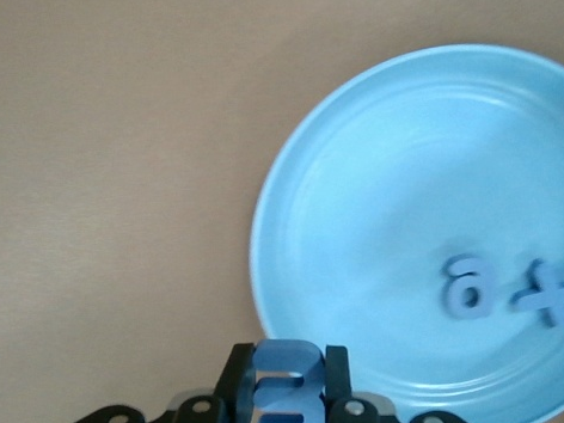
* **blue letter pixel:** 288,394
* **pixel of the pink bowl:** Not in the image
* **d(point 249,201, point 197,0) (metres):** 0.101
* **point 368,171 / point 304,301 distance (metres):** 0.074
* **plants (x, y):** Not in this picture
